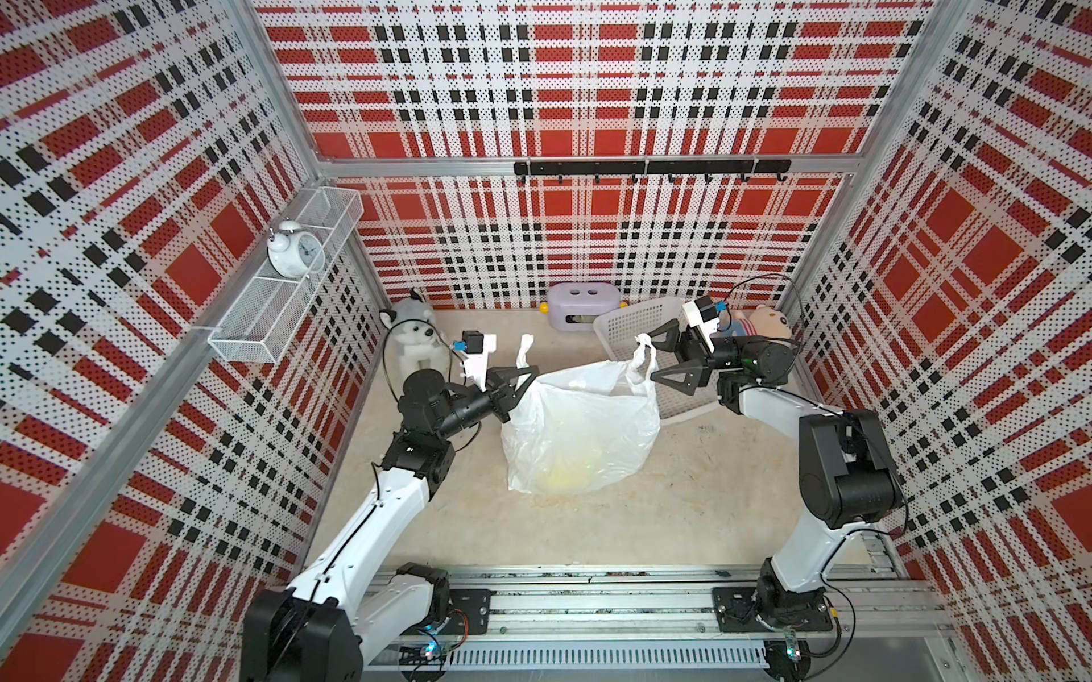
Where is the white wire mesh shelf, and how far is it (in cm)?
(298, 261), 71.2 cm
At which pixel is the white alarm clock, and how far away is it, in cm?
(293, 252), 70.9 cm
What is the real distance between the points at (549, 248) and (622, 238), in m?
0.196
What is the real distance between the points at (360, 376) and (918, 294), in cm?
129.1
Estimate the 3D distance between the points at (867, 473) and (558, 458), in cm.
51.2
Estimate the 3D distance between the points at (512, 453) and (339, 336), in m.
0.555
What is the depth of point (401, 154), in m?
0.899
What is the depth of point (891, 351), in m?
0.868
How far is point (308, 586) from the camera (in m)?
0.417
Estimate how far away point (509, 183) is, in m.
0.967
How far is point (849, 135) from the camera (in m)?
0.886
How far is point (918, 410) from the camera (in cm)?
80.0
